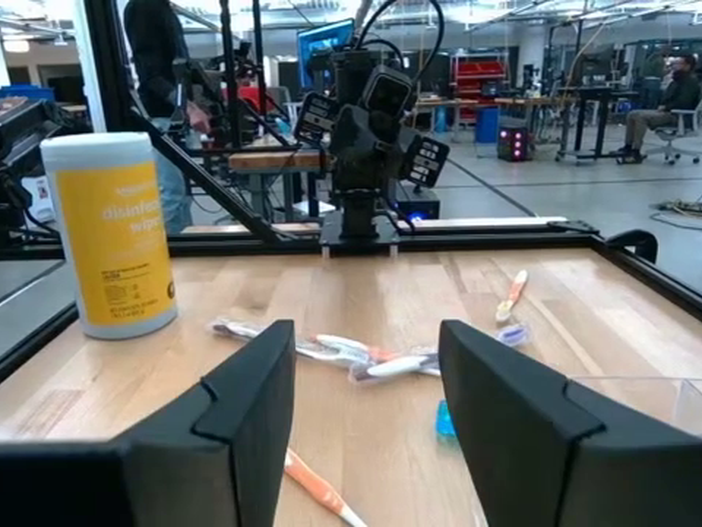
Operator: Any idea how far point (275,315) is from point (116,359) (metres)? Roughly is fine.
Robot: 0.18
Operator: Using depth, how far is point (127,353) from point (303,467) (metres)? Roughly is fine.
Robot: 0.26
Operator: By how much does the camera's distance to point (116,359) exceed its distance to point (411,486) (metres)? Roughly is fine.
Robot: 0.15
